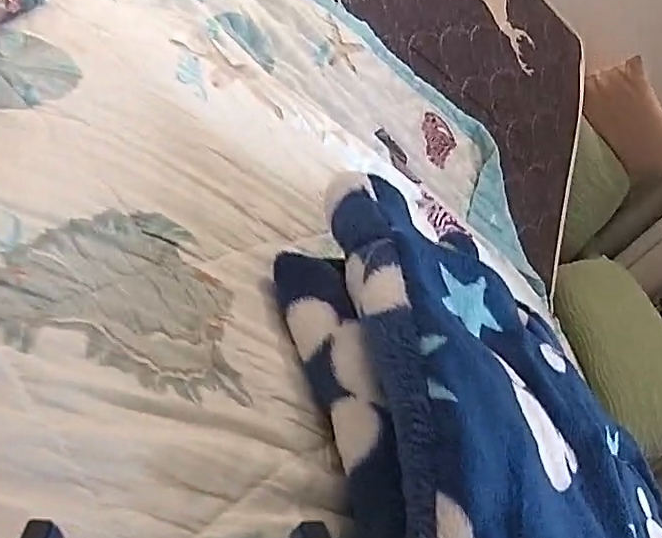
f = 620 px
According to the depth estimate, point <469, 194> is 108 centimetres from the camera.
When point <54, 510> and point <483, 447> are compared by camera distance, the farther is point <483, 447>.
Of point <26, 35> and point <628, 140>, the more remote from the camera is point <628, 140>.
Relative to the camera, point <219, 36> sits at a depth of 72 centimetres.
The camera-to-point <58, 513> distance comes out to 15 centimetres.
